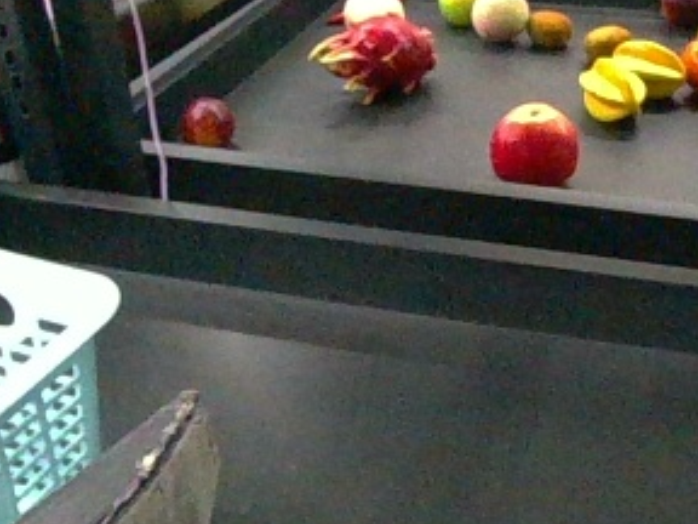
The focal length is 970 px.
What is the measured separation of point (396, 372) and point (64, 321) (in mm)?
276

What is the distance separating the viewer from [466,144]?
3.643ft

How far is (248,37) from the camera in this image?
1334 millimetres

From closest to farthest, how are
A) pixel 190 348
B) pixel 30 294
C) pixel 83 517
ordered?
pixel 83 517, pixel 30 294, pixel 190 348

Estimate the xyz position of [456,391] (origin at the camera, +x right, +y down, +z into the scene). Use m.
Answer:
(0.086, 0.101, 0.761)

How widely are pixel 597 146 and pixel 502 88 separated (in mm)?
205

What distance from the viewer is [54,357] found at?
1.882 feet

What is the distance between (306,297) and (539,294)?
216mm

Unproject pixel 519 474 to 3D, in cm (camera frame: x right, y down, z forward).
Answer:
(12.1, 14.9, 68.0)

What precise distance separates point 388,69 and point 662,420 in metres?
0.652

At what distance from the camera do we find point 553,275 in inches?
30.15

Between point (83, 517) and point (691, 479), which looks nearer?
point (83, 517)

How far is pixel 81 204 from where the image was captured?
0.924 meters

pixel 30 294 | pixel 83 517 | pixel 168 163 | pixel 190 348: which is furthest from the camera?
pixel 168 163

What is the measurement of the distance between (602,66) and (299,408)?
0.616 m

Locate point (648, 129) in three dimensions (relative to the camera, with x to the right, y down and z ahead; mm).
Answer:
(355, -157, 1106)

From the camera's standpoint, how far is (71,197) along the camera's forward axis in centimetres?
93.8

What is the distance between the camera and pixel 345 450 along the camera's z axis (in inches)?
28.53

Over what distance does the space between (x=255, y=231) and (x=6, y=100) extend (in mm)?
288

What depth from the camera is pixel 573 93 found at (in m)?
1.208

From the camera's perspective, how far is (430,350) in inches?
31.74

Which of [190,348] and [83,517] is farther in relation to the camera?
[190,348]

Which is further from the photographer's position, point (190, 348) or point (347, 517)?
point (190, 348)
